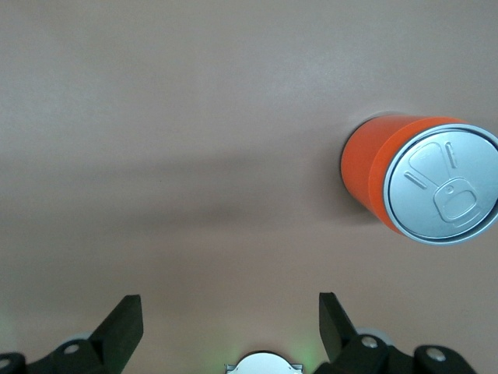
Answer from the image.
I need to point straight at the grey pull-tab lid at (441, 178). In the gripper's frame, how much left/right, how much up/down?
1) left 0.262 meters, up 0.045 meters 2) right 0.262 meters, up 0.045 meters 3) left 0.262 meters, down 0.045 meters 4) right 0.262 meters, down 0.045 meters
2) right 0.262 meters, up 0.045 meters
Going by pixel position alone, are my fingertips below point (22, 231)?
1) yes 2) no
1) yes
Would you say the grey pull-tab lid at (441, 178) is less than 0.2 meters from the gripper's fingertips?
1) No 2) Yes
1) No
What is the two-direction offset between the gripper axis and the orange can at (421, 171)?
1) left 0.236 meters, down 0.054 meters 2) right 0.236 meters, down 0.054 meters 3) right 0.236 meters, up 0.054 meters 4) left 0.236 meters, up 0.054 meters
3) right 0.236 meters, up 0.054 meters
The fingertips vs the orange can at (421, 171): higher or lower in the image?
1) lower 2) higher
1) lower
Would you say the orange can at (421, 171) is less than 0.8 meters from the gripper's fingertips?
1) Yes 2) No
1) Yes
